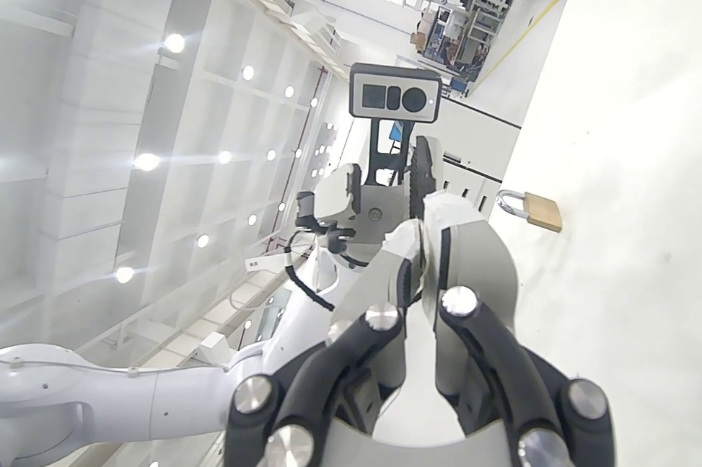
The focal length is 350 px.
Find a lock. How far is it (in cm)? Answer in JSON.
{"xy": [539, 209], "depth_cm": 32.9}
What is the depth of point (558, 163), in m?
0.374
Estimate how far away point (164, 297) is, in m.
4.573
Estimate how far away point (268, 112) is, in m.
5.332
